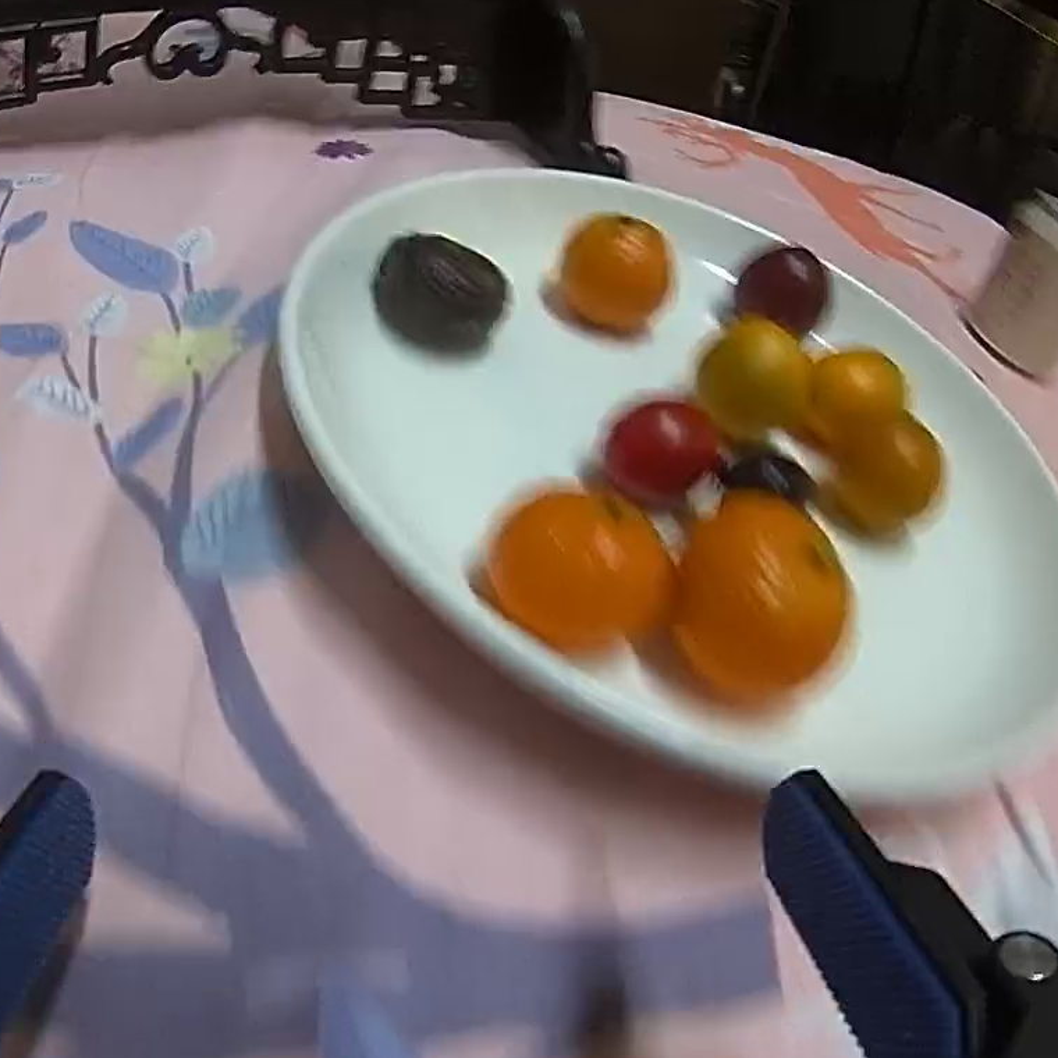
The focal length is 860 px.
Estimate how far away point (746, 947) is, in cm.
15.2
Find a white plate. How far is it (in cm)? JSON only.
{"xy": [969, 641], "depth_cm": 21.5}
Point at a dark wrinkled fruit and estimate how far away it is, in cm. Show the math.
Location: (436, 290)
Edge pixels: (379, 266), (497, 322)
Size in the image = √((497 − 379)² + (322 − 266)²) = 131 px
True size ≈ 3.9 cm
Depth = focal length × true size ÷ size in the image = 860 × 3.9 ÷ 131 = 25.6 cm
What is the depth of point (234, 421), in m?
0.221
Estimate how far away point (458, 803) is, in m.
0.164
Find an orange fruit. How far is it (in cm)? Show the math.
Location: (575, 565)
Edge pixels: (505, 518), (660, 621)
Size in the image = √((660 − 505)² + (621 − 518)²) = 186 px
True size ≈ 3.9 cm
Depth = focal length × true size ÷ size in the image = 860 × 3.9 ÷ 186 = 18.0 cm
